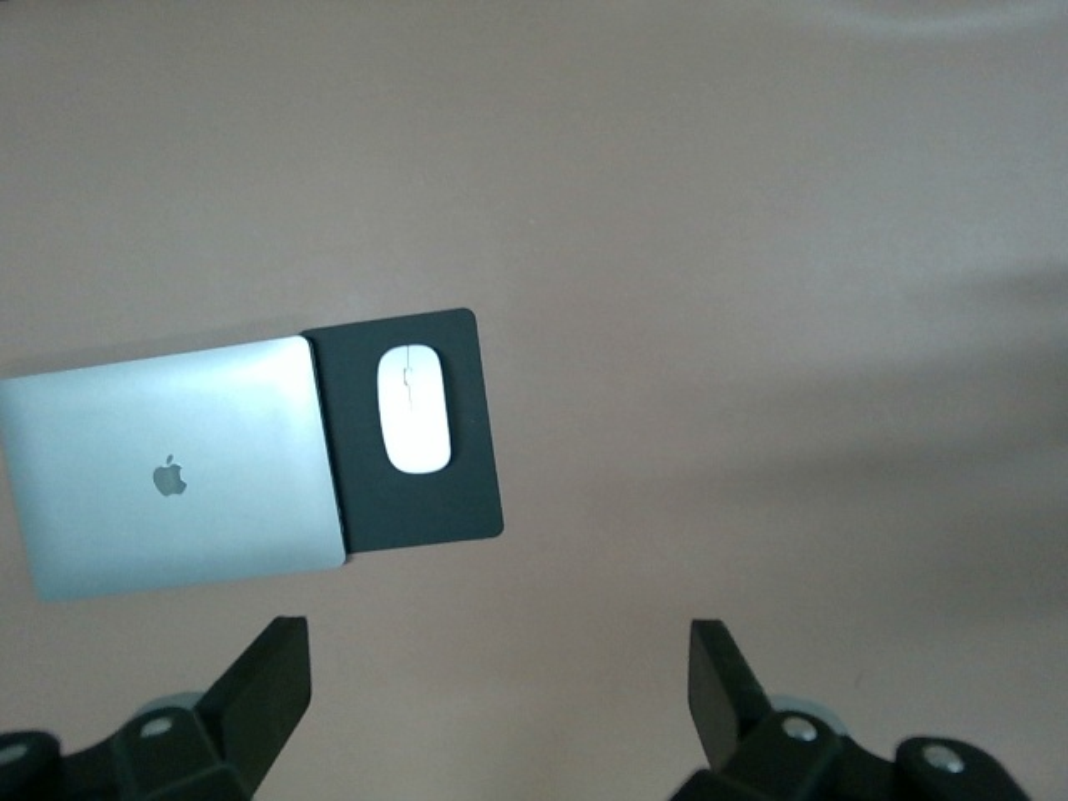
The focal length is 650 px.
On a slide of this picture viewed from its reverse side, which way from the closed silver laptop is the white mouse, left or right?
Options: right | left
left
Seen from the camera, is the motion left or right when the hand shifts sideways from where the white mouse is to where the closed silver laptop is?
Options: left | right
left
